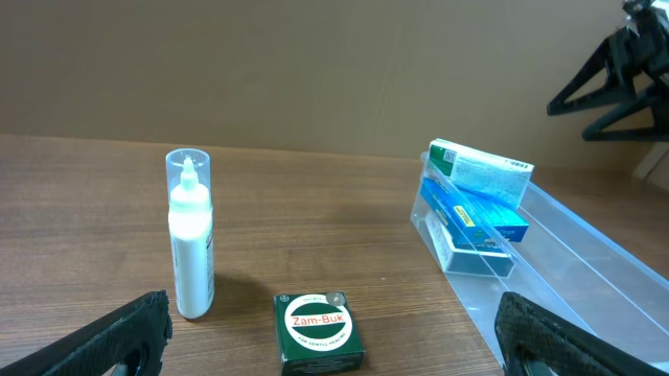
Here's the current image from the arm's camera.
Question: Looking through the gripper camera, what's the vertical distance between the gripper's aim line and the green Zam-Buk box at <319, 344>? (Unit: cm) Answer in JSON. Positive means down.
Answer: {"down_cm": 14.9}

Question: How much space is there between your fingertips and the container at <577, 275>? (Unit: cm) Answer in JSON.
Answer: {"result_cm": 37.3}

Question: Left/right offset of the green Zam-Buk box at <319, 344> with respect to the end effector? (Unit: cm) Answer in JSON. Count right as positive.
Answer: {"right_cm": -1.2}

Question: how far do I still have to push forward to be even with the green Zam-Buk box at <319, 344>
(Unit: cm) Answer in JSON.
Answer: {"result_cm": 11.0}

